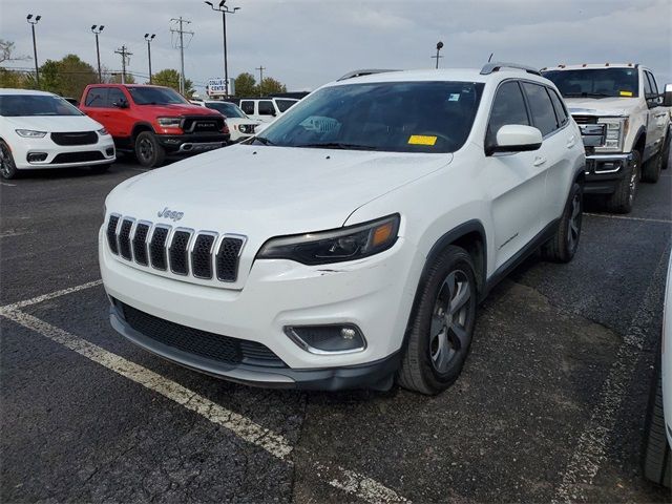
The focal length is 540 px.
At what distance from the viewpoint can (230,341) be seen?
93.8 inches

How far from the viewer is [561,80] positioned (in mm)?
8734

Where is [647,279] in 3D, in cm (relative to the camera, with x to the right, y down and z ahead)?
(269, 24, 468)

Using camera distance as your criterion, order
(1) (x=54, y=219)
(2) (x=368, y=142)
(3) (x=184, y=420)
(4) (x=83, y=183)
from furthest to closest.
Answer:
(4) (x=83, y=183) > (1) (x=54, y=219) > (2) (x=368, y=142) > (3) (x=184, y=420)

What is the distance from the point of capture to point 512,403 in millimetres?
2773

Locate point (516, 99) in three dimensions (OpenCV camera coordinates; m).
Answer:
(1.31, -1.11, 3.94)

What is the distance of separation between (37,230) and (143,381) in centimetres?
439

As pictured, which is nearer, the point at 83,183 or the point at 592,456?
the point at 592,456

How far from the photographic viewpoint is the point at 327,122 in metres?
3.73

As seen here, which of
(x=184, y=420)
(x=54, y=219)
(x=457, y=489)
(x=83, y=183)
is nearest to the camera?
(x=457, y=489)

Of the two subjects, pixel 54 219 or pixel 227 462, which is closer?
pixel 227 462

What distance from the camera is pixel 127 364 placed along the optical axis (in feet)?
10.5

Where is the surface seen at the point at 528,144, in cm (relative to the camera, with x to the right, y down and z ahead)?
(110, -61, 309)

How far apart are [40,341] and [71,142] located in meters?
8.09

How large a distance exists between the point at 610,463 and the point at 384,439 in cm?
96

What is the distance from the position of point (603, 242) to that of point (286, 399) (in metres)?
4.56

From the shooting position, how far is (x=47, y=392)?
9.54 ft

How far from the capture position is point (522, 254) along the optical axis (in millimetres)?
3842

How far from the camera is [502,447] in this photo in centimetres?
242

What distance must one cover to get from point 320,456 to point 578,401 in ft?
4.53

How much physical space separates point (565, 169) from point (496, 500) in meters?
3.25

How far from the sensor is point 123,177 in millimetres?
10969
